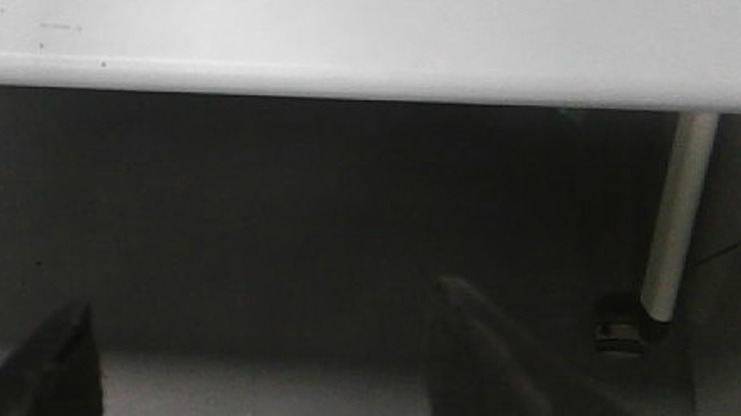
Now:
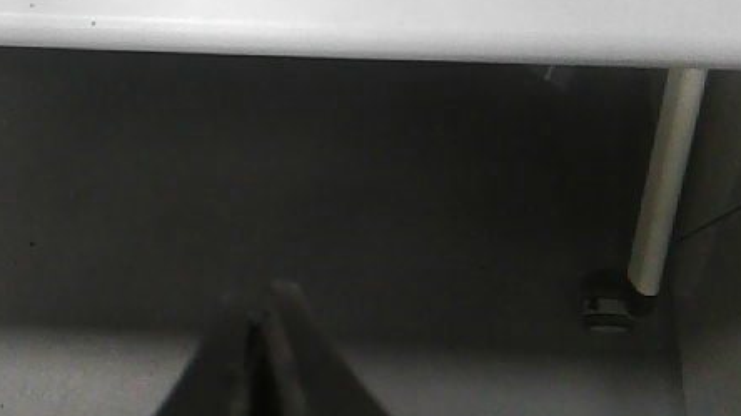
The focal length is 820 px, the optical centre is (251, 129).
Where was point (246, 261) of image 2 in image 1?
[254, 282]
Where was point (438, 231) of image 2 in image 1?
[447, 253]
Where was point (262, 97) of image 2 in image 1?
[271, 117]
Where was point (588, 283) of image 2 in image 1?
[600, 307]
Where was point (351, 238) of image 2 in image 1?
[360, 259]
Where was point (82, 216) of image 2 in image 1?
[90, 235]
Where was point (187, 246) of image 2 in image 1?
[195, 266]
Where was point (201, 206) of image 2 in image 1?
[209, 226]
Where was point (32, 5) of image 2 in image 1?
[43, 46]
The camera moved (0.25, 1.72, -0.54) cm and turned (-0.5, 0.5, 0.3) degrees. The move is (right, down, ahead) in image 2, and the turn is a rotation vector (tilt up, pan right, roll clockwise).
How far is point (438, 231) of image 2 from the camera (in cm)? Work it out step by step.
In image 1: (447, 253)
Lens distortion: small
Without the rotation = (447, 253) rotated by (0.5, -0.5, -0.3) degrees = (440, 244)
Disparity in y = 244 - 231 = 13 px
Pixels from centre = 244 - 129 = 115 px
Depth = (focal length · move down - pixels from centre · move ahead) / disparity = (820 · 1.72 - 115 · (-0.54)) / 13 = (1410.4 - (-62.1)) / 13 = 1472.5 / 13 = 113.3 cm
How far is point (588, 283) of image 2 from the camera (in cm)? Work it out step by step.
In image 1: (600, 307)
Lens distortion: small
Without the rotation = (600, 307) rotated by (0.5, -0.5, -0.3) degrees = (592, 297)
Disparity in y = 297 - 283 = 14 px
Pixels from centre = 297 - 129 = 168 px
Depth = (focal length · move down - pixels from centre · move ahead) / disparity = (820 · 1.72 - 168 · (-0.54)) / 14 = (1410.4 - (-90.72)) / 14 = 1501.12 / 14 = 107.2 cm
